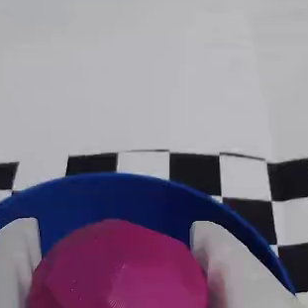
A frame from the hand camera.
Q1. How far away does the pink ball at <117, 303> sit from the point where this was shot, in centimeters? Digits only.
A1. 8.3

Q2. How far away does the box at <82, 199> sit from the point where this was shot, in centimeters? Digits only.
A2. 16.7

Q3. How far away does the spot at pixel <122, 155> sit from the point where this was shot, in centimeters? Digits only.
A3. 21.7

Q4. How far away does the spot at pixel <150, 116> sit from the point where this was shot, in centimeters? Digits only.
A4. 23.2

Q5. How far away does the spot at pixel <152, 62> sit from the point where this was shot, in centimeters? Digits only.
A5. 25.6

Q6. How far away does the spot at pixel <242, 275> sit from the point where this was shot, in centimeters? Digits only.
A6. 9.0

